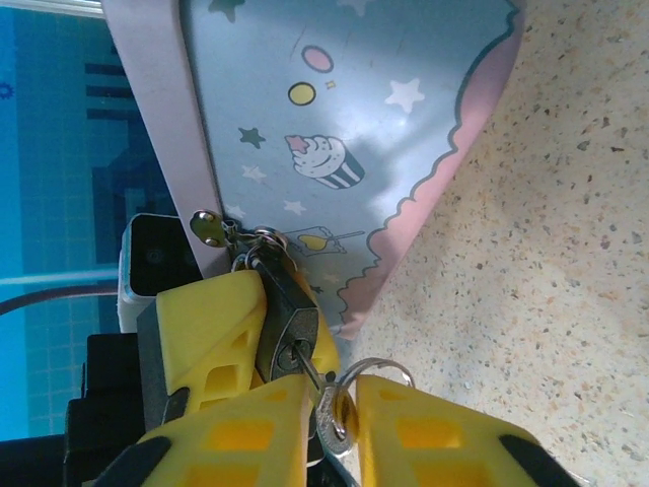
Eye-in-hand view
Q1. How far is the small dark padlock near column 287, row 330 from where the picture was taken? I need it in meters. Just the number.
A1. 0.11

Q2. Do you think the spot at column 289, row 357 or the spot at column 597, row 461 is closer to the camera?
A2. spot at column 289, row 357

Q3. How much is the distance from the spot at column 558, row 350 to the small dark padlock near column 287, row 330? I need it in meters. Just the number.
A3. 0.11

